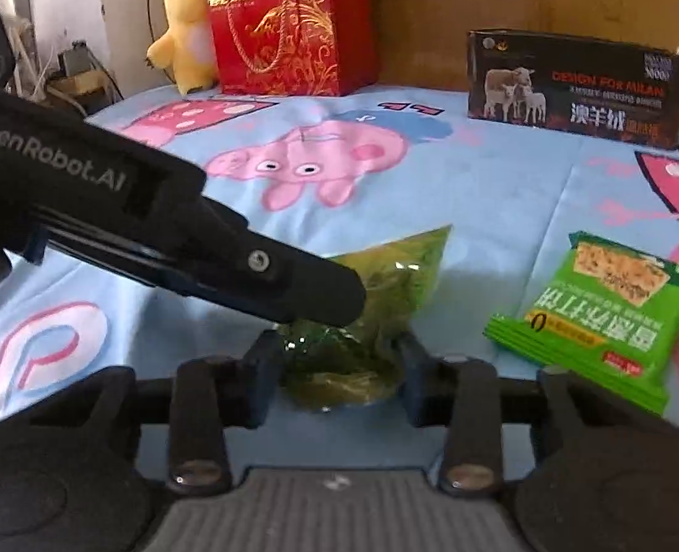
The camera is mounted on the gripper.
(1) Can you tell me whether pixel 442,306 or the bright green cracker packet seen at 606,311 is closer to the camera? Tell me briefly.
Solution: Closer: the bright green cracker packet seen at 606,311
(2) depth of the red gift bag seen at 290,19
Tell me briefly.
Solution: Roughly 0.508 metres.
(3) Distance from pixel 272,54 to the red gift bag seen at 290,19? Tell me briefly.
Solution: Straight line: 0.056 metres.
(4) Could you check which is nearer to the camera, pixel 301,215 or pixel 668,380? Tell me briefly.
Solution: Pixel 668,380 is closest.
